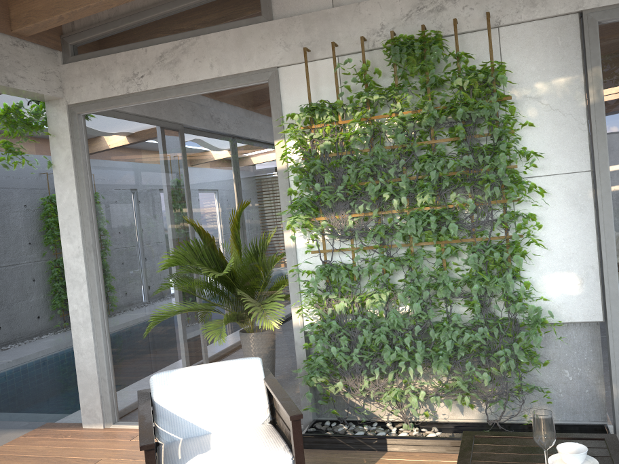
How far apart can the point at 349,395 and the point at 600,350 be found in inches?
64.9

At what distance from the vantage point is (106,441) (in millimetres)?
4621

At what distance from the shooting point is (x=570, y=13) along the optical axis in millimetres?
3686

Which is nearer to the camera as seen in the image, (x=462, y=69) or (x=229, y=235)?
(x=462, y=69)

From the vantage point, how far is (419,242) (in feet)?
13.0

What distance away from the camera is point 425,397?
4186 millimetres

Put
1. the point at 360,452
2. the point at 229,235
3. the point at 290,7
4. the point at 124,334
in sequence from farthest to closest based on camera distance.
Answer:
the point at 124,334 → the point at 229,235 → the point at 290,7 → the point at 360,452

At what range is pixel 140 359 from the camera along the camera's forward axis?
485cm

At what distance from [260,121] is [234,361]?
69.8 inches

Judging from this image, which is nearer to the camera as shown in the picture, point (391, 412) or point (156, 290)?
point (391, 412)

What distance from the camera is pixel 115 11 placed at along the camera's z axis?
15.5 ft

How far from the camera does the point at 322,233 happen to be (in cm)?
412

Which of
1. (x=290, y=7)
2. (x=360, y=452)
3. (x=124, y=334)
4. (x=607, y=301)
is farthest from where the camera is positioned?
(x=124, y=334)

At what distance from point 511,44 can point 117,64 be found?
9.52 feet

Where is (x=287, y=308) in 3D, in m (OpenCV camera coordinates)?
(-0.16, 0.56, 4.42)

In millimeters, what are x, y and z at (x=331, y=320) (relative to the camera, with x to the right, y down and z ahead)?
(152, 611, 4143)

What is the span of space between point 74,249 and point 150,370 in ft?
3.81

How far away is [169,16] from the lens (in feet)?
15.0

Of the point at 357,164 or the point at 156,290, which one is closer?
the point at 357,164

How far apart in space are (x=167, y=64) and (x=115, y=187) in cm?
107

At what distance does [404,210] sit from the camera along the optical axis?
12.9 feet

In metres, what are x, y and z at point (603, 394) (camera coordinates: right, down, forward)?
(1.88, 1.04, 3.82)

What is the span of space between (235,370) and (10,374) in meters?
5.48
